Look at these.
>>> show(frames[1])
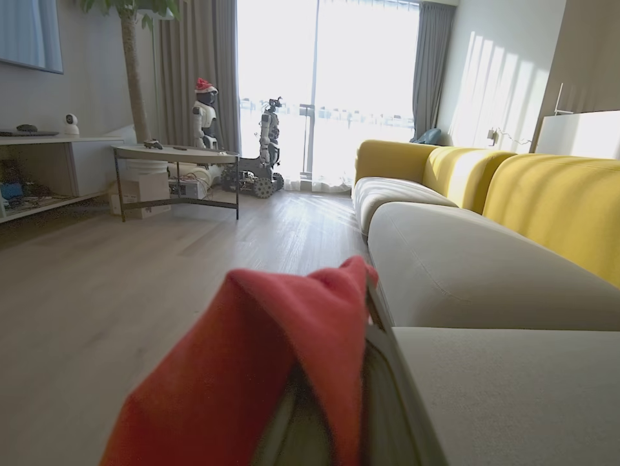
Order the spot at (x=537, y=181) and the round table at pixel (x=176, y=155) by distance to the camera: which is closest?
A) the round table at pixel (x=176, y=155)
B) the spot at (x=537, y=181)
B

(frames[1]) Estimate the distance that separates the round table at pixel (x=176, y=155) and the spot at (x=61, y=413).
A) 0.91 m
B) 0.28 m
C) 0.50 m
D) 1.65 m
D

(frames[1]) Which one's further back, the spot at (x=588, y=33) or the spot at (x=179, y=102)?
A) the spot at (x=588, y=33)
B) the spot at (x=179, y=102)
B

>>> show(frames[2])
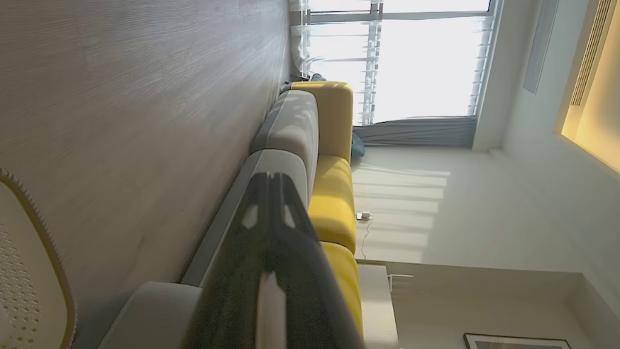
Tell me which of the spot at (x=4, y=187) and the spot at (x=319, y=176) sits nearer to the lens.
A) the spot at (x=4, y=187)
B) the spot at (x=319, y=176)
A

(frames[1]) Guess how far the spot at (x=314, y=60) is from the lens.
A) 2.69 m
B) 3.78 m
B

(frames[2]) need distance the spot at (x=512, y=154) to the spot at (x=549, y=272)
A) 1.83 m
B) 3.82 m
A

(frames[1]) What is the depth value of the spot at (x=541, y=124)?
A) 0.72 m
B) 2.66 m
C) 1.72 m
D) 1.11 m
C

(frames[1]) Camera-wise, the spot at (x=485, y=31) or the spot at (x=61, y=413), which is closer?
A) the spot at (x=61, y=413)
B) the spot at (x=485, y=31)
A

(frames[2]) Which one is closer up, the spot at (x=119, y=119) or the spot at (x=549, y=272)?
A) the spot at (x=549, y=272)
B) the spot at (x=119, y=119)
B

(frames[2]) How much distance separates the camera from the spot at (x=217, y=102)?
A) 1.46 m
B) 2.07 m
A

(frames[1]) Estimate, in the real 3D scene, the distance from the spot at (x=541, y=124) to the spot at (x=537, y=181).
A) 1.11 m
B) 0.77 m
B

